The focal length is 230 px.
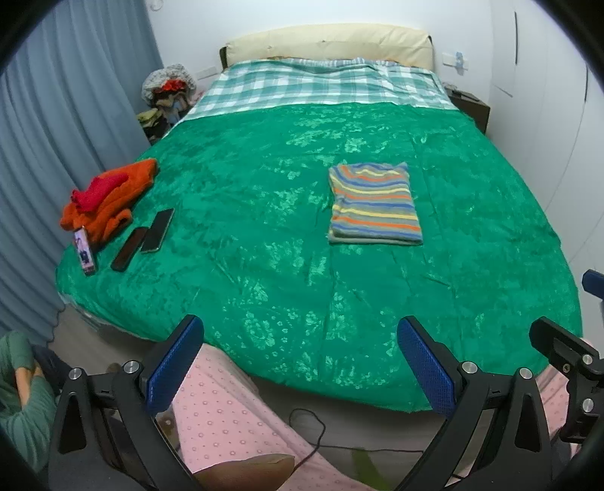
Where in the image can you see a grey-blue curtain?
(57, 132)

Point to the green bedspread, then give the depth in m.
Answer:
(264, 264), 0.427 m

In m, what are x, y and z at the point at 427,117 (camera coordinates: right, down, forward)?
(0.579, -0.600, 0.816)

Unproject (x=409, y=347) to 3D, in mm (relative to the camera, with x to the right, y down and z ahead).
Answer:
(49, 44, 90)

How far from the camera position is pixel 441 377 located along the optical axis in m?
0.06

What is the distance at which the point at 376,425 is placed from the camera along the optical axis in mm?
575

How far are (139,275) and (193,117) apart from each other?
1.26 metres

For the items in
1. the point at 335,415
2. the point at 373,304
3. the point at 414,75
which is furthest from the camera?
the point at 414,75

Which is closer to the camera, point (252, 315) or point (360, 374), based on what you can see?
point (360, 374)

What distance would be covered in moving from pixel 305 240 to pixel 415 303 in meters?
0.24

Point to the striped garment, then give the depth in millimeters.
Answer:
[374, 204], 477 millimeters

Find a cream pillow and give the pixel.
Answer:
(328, 42)

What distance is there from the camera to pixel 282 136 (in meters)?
0.78

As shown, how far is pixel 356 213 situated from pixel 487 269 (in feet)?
0.99

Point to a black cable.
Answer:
[324, 428]

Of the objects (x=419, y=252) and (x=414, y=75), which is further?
(x=414, y=75)

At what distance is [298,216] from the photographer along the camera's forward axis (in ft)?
1.63

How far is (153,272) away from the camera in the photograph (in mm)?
450

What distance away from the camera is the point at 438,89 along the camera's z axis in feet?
3.52

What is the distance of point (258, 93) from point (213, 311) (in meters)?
1.45

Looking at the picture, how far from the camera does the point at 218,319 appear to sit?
1.169ft

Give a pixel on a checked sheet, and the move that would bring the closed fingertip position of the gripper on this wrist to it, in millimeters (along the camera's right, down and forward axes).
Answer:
[321,85], offset (134, -1051, 1047)

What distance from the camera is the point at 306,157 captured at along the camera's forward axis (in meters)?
0.66
